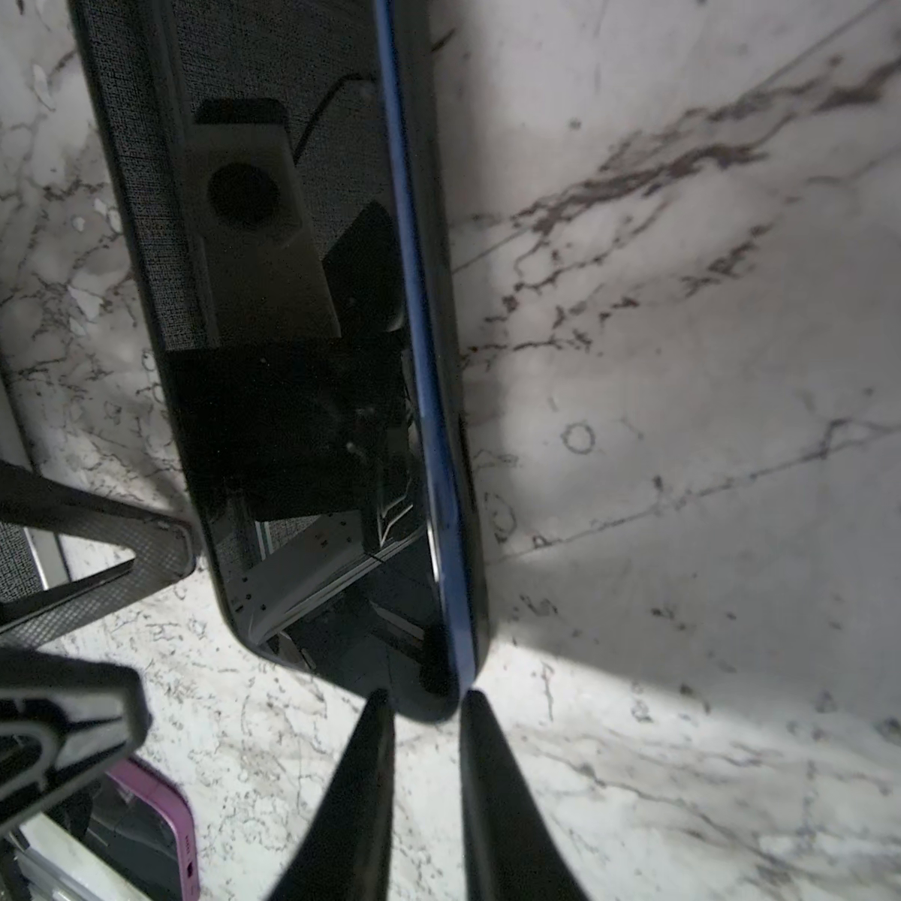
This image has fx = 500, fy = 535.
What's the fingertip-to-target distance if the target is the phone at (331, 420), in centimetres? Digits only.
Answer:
5.7
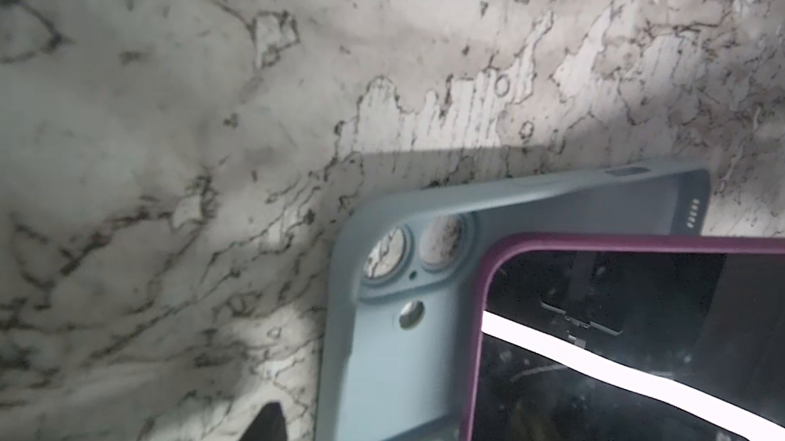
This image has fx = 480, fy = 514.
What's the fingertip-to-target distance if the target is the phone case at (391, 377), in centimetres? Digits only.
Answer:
2.7
